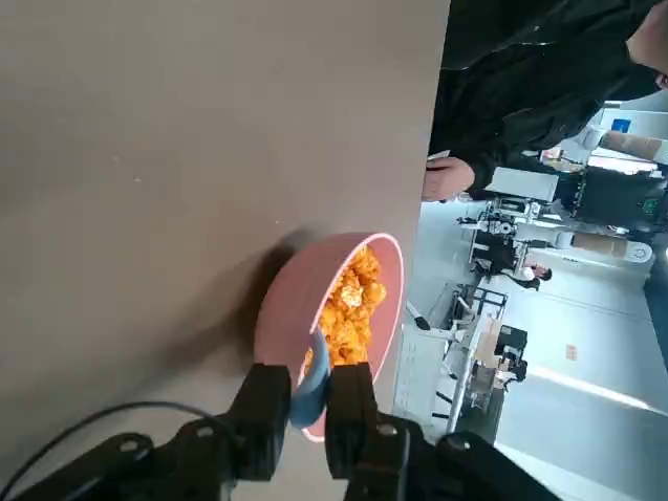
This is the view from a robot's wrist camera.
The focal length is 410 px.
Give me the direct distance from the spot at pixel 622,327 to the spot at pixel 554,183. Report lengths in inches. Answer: 246.9 in
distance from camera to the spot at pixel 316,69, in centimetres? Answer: 24.7 cm
